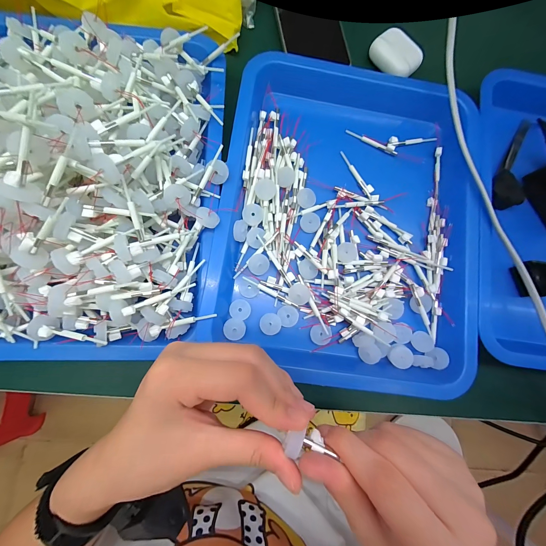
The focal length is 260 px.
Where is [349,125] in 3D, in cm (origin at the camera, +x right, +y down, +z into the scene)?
(8.8, -17.1, 30.1)

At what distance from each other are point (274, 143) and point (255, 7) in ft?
0.59

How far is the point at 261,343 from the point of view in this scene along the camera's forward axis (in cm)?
25.8

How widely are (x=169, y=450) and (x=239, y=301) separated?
0.14 m

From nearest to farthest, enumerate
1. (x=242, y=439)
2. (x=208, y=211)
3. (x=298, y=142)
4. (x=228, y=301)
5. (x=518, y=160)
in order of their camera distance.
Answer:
(x=242, y=439), (x=208, y=211), (x=228, y=301), (x=298, y=142), (x=518, y=160)

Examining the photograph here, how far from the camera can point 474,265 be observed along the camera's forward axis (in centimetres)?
25.7

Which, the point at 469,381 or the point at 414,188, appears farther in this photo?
the point at 414,188

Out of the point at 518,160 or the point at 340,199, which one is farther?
the point at 518,160

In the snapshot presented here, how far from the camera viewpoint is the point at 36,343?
0.706ft

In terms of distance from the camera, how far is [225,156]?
0.25m

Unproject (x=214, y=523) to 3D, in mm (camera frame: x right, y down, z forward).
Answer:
(-58, 248, 257)

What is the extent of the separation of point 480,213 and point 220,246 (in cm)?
26.3

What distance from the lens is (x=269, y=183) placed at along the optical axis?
0.26 m

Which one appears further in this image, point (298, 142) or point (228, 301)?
point (298, 142)

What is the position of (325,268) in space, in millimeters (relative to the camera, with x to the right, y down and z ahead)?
(52, -5, 257)

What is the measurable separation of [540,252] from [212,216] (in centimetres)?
38.8

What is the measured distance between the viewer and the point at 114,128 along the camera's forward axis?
0.21 metres

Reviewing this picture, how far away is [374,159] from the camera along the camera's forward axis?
296mm

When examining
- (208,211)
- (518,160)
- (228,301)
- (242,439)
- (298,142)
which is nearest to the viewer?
(242,439)

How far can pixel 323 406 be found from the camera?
0.40 meters

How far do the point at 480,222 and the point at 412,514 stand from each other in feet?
0.86

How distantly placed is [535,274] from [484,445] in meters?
0.95

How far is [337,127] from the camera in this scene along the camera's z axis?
0.30 meters
